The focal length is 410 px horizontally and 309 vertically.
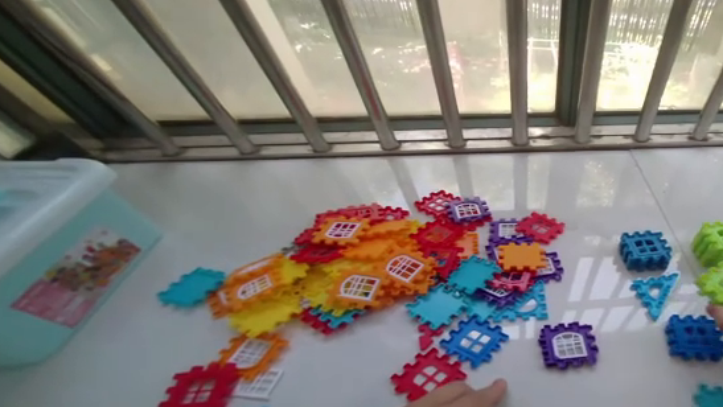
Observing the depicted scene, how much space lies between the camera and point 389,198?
0.743 m

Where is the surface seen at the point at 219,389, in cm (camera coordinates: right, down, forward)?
(-11.0, 21.1, 43.4)

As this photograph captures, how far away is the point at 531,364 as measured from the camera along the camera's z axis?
34.8cm

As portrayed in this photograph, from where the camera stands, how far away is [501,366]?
0.359 metres

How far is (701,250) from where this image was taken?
35.3 centimetres

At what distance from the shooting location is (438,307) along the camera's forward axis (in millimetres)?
427

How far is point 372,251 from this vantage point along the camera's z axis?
1.553ft

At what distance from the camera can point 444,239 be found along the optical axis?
492mm

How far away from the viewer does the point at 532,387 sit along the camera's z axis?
1.087ft

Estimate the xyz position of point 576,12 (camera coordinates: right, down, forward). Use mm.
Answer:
(256, -331, 482)

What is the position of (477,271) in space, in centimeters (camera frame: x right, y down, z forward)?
(11.4, 9.7, 43.6)

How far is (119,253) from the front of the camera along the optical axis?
585 millimetres
